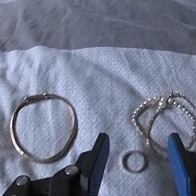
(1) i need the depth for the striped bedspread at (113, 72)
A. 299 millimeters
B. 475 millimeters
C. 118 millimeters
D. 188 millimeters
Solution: D. 188 millimeters
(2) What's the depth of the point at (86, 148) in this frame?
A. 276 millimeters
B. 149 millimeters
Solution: B. 149 millimeters
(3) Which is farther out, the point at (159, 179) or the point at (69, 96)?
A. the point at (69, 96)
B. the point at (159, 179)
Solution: A. the point at (69, 96)
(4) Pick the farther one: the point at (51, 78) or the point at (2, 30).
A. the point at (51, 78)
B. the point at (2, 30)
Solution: B. the point at (2, 30)
